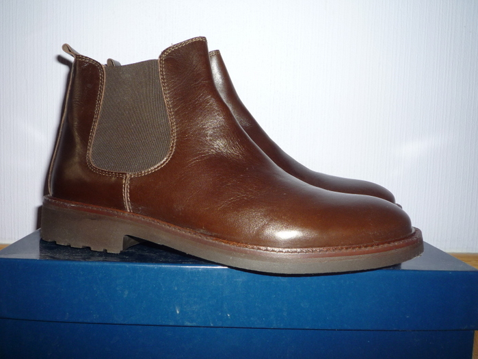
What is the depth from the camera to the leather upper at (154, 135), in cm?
30.8
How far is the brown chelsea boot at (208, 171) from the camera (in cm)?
30.8
